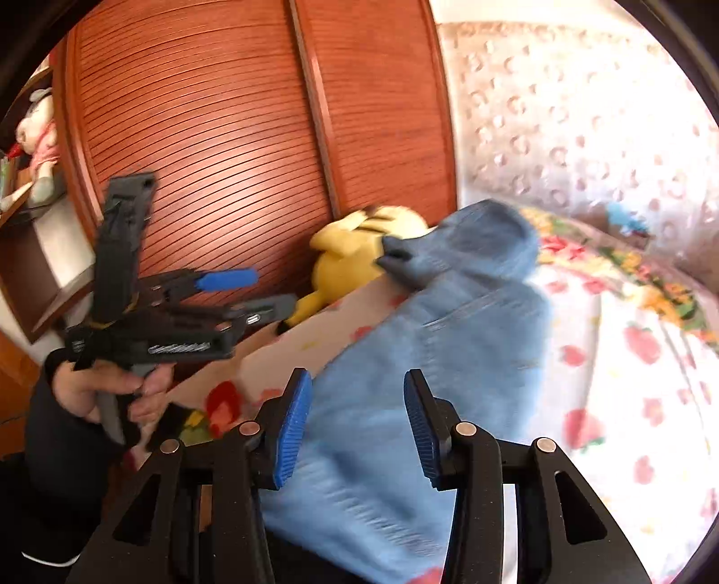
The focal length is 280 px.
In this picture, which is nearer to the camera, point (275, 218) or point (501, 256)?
point (501, 256)

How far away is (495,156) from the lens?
1727 mm

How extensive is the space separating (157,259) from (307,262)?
463 millimetres

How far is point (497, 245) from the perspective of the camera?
375 mm

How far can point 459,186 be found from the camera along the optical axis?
49.93 inches

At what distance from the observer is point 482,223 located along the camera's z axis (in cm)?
42.3

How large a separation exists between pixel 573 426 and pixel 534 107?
207.9cm

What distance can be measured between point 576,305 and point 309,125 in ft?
2.624

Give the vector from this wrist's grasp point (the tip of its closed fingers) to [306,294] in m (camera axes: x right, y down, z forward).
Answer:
(-0.167, -0.088, 0.790)

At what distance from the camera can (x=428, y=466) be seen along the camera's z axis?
2.88 inches

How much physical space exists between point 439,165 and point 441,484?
4.262ft

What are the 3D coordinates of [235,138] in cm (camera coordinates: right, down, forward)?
(-31.2, -44.1, 57.7)

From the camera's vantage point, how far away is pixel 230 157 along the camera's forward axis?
1.942ft

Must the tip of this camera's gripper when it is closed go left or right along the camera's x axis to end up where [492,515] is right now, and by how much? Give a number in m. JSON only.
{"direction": "right", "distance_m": 0.029}

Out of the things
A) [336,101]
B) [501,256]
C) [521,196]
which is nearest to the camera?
[501,256]

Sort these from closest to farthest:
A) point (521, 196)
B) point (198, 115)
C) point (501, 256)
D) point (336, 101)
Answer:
point (501, 256), point (198, 115), point (336, 101), point (521, 196)

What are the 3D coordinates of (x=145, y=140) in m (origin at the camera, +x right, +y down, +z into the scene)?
(-0.495, -0.397, 0.426)

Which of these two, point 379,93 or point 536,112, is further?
point 536,112

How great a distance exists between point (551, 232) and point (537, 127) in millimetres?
1026

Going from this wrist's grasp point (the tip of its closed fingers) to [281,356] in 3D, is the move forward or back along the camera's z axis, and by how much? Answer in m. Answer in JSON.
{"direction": "forward", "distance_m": 0.216}

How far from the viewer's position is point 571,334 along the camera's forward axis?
28.6cm

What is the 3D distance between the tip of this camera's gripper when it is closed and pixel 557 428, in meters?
0.218

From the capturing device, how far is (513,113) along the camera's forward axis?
4.573 ft

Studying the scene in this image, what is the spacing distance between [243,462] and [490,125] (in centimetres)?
232.9

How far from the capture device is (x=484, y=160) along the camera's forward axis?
1.817 metres

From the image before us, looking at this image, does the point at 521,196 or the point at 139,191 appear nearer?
the point at 139,191

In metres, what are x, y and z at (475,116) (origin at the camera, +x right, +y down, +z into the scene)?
(0.906, -1.478, 1.634)
